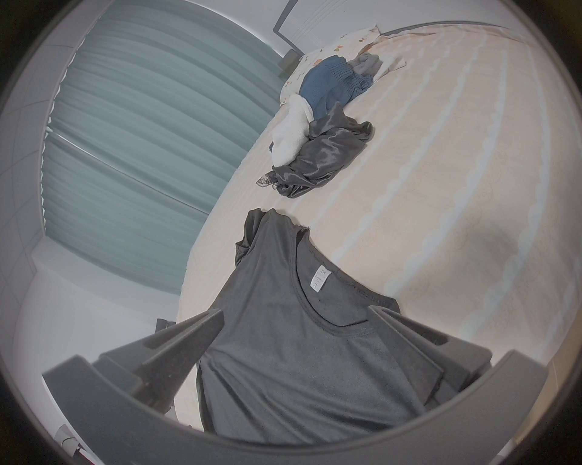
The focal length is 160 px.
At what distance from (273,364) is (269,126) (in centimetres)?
116.5

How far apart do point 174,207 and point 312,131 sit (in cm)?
172.8

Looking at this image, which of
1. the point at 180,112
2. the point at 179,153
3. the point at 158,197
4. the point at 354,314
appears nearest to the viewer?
the point at 354,314

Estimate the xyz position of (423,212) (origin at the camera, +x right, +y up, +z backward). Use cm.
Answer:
(13.9, 2.2, -13.3)

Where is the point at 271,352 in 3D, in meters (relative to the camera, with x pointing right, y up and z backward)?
(-0.029, -0.181, -0.201)

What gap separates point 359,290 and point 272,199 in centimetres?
31.7

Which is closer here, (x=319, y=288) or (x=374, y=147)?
(x=319, y=288)

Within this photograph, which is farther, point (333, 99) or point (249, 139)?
point (249, 139)

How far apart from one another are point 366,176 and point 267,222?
8.31 inches

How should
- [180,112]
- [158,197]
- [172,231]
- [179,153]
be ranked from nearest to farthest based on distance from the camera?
1. [180,112]
2. [179,153]
3. [158,197]
4. [172,231]

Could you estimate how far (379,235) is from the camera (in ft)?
0.539

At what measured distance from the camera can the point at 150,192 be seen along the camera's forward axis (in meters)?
1.246

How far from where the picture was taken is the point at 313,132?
26.0 centimetres

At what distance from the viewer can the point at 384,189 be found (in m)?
0.179

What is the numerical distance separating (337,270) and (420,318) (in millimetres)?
105

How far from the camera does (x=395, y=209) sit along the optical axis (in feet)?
0.524

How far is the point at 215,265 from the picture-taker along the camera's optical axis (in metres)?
0.569

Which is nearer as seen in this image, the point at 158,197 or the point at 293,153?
the point at 293,153

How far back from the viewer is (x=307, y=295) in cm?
20.6

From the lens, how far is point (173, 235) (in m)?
1.600

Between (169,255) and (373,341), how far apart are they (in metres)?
2.296

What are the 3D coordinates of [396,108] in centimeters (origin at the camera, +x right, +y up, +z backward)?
(19.0, 22.1, -20.0)

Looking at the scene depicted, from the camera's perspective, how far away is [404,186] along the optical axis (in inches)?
6.25
